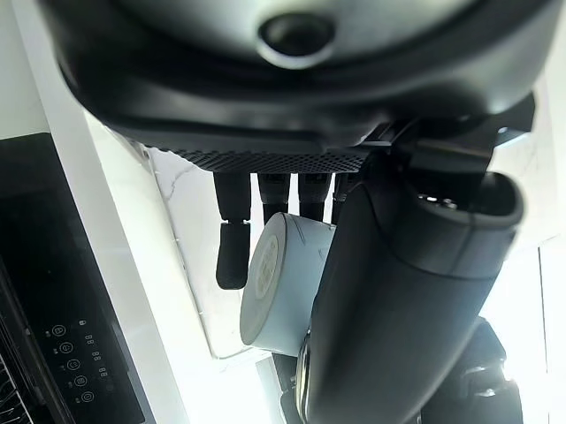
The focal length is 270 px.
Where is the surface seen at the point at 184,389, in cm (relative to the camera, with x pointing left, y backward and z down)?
(13.9, -33.6, 21.1)

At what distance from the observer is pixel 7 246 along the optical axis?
28.5 centimetres

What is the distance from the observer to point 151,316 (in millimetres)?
309

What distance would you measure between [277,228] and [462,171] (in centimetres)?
9.1

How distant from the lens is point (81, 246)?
0.307 m

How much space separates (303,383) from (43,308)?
0.350 metres

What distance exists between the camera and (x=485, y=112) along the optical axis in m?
0.053

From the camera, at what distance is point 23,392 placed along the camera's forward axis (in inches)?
11.72

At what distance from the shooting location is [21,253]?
28.9cm

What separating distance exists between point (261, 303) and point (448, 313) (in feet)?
0.287

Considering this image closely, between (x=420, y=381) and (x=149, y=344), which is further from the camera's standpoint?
(x=149, y=344)

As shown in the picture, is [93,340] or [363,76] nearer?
[363,76]

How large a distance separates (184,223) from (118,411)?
521mm

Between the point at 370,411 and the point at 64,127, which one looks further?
the point at 64,127

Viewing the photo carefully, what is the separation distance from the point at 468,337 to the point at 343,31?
2.69 inches

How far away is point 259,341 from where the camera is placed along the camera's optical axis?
0.397 feet

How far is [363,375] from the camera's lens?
2.74 inches

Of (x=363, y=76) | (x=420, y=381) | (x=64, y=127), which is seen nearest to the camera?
(x=363, y=76)

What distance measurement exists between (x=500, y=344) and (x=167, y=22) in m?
0.119

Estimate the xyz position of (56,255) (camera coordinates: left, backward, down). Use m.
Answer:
(0.268, -0.300, 0.038)

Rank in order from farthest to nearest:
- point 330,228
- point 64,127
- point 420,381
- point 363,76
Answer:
1. point 64,127
2. point 330,228
3. point 420,381
4. point 363,76

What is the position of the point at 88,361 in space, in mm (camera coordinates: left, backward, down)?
(244, -315, 165)

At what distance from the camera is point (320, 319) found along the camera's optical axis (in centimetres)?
7.6
